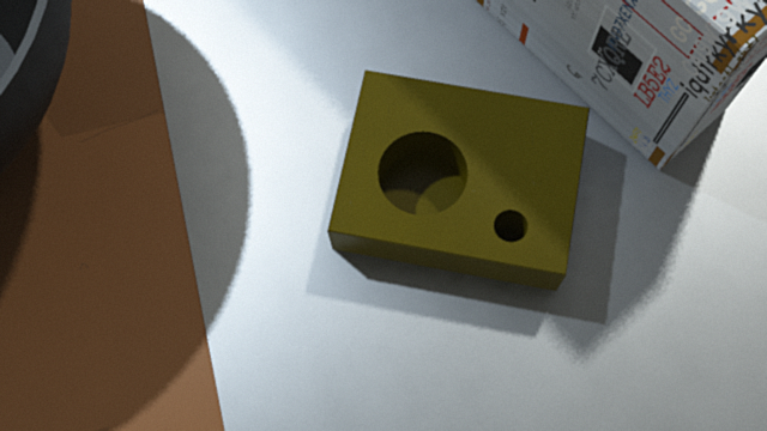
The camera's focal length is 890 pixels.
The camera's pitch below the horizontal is 71 deg.
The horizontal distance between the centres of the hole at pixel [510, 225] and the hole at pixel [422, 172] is 3.6 cm.
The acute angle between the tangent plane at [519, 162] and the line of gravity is 90 deg.
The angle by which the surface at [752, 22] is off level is 0 deg.
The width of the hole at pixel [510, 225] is 1.2 cm.
